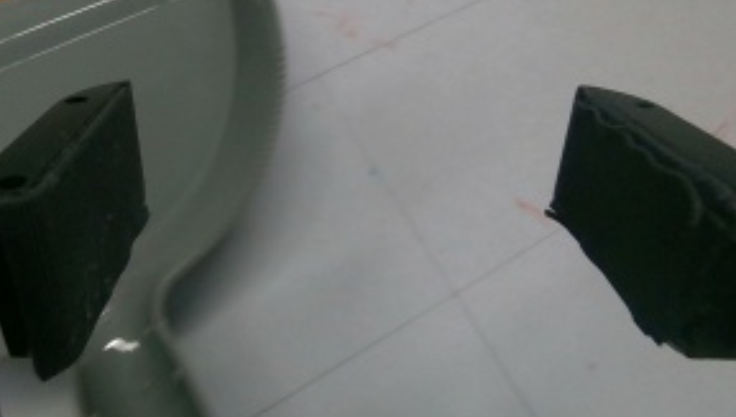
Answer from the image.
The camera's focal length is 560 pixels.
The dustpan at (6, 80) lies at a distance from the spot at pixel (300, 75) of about 10.6 cm.
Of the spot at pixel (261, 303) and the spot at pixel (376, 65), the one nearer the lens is the spot at pixel (261, 303).
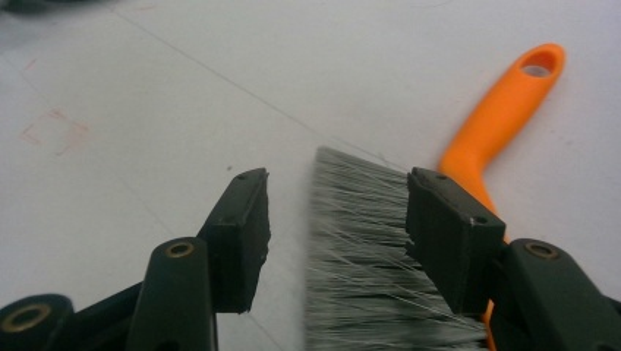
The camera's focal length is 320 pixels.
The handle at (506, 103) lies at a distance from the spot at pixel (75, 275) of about 23.6 cm.
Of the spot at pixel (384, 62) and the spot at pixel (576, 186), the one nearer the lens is the spot at pixel (576, 186).
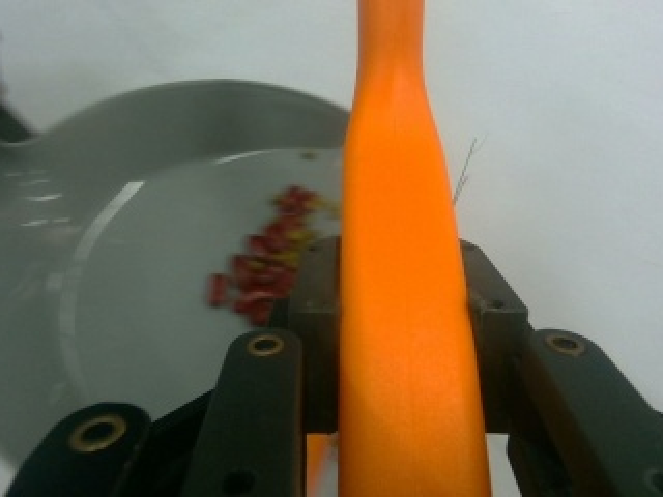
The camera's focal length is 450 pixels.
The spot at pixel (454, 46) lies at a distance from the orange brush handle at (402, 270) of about 22.8 cm.
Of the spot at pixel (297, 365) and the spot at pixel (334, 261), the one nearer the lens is the spot at pixel (297, 365).
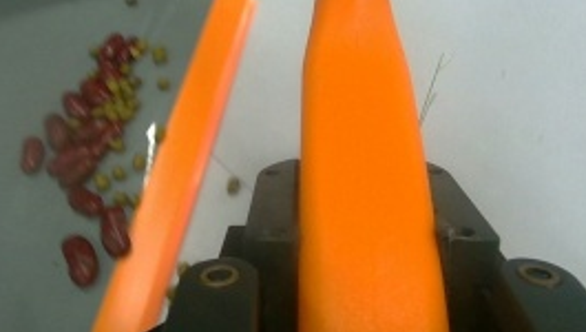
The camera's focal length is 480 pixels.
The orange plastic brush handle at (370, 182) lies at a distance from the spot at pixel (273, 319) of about 2.8 cm.
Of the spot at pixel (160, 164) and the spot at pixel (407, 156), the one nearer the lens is the spot at pixel (407, 156).
